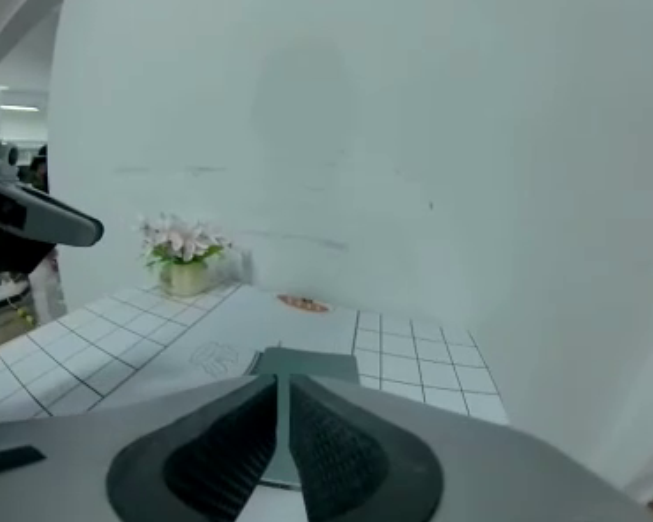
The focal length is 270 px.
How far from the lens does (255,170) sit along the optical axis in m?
0.615

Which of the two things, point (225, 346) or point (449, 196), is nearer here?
point (225, 346)

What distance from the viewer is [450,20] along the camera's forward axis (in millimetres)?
429

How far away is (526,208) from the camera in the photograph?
1.640 feet

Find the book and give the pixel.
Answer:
(307, 364)

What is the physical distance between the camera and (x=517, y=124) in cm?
46.2

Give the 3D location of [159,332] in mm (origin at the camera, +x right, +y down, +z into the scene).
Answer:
(-305, 139, 429)

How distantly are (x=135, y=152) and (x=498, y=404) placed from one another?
1111 millimetres

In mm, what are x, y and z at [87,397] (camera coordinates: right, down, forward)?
(-315, 196, 255)

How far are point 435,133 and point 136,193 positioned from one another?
876 mm

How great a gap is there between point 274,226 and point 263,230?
0.103 ft

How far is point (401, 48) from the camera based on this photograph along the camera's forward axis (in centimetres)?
47.2

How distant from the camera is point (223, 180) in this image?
25.20 inches

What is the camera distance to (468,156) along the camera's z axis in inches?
19.88

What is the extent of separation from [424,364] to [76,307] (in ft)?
4.926

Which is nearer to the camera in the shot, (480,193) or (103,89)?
(480,193)

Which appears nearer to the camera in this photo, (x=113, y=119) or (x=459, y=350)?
(x=459, y=350)

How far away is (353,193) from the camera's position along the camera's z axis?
0.578m
